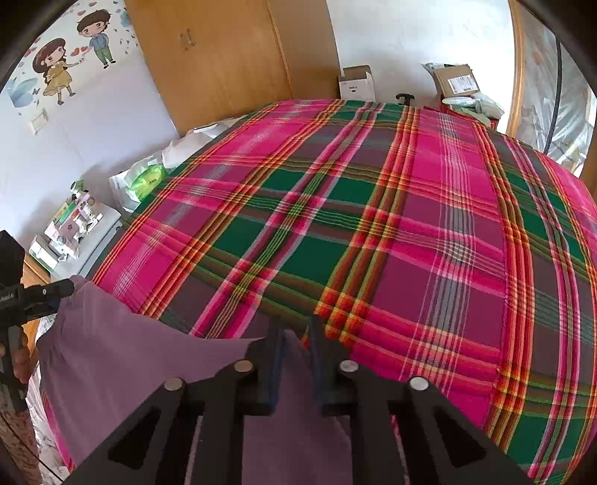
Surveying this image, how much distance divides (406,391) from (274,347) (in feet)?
0.18

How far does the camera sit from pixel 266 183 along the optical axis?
0.755 ft

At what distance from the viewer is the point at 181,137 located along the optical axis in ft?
3.69

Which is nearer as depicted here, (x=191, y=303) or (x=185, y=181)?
(x=191, y=303)

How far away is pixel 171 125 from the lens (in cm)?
104.3

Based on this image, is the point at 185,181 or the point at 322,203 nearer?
the point at 322,203

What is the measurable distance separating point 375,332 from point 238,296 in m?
0.09

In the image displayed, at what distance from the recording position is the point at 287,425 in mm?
92

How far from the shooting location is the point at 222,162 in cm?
28.8

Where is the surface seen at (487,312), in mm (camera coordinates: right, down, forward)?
(125, 34, 108)

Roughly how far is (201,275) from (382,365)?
0.15m

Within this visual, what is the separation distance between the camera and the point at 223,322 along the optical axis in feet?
0.48

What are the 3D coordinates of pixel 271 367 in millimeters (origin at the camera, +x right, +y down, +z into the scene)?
(-9, 39, 77)

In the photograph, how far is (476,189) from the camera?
0.555 feet

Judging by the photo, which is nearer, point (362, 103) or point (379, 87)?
point (362, 103)

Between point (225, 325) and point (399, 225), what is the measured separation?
0.481 ft

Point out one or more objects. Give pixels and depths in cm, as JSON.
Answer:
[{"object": "plaid bed", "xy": [410, 224], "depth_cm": 16.1}]

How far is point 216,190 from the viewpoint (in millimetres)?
246
